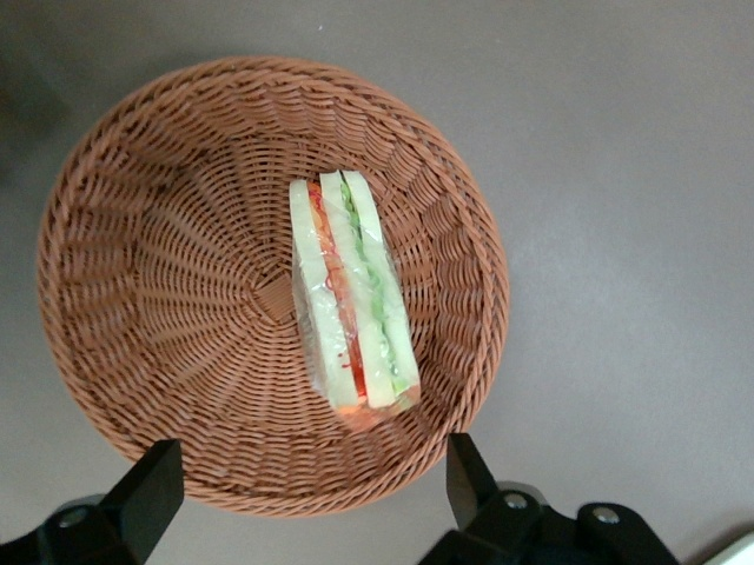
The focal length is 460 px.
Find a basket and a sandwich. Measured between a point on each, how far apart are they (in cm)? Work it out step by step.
Basket: at (140, 294), depth ≈ 32.5 cm
Sandwich: at (351, 308), depth ≈ 23.0 cm
Offset across the image ≈ 15.7 cm
Depth offset = 32.5 - 23.0 = 9.5 cm
Distance = sqrt(offset across the image^2 + depth offset^2) = sqrt(15.7^2 + 9.5^2) = 18.4 cm
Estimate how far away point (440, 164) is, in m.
0.257
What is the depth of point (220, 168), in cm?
30.0
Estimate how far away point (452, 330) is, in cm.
30.8
